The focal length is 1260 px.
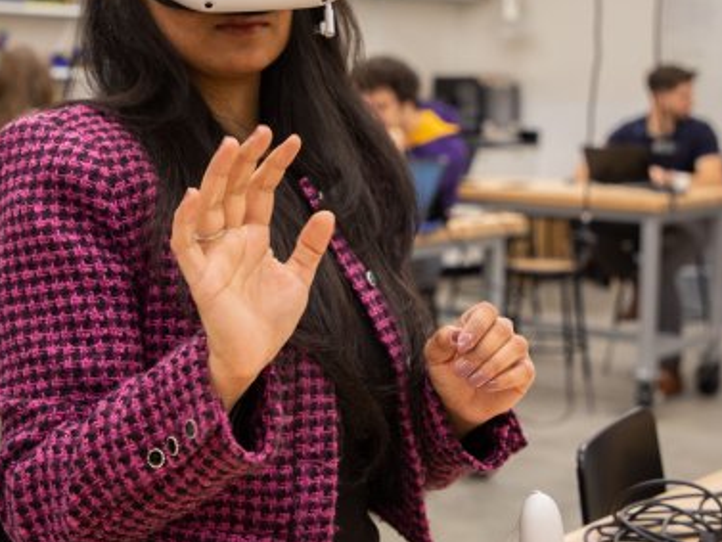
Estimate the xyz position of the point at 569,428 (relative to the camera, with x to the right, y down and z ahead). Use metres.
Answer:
(0.79, 0.59, 4.82)

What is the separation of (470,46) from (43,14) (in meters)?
3.47

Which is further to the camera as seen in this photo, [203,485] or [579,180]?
[579,180]

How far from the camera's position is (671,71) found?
5.63m

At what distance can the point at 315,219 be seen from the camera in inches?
35.7

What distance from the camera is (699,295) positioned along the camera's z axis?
546cm

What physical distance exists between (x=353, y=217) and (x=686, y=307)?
447 centimetres

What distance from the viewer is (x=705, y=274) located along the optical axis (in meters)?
5.48

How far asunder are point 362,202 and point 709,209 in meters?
4.30

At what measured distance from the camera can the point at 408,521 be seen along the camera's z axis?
4.15 feet

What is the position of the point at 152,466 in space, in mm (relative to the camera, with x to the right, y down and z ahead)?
(-150, 140, 898)

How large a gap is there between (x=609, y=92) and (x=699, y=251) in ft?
9.29

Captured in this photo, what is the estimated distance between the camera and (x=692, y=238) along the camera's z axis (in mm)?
5443

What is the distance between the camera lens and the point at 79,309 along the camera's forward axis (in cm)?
98

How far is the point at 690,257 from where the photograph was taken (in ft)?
17.9

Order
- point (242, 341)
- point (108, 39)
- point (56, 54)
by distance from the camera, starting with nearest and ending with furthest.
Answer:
point (242, 341) < point (108, 39) < point (56, 54)

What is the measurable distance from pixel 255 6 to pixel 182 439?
353 mm

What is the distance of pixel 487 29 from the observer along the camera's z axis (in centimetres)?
888

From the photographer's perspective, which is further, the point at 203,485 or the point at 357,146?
the point at 357,146

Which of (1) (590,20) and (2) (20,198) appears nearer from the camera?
(2) (20,198)

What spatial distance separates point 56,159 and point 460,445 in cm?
49

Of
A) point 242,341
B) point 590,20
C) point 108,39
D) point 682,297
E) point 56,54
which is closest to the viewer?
point 242,341

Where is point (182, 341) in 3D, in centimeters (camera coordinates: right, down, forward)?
(-14, 6, 100)
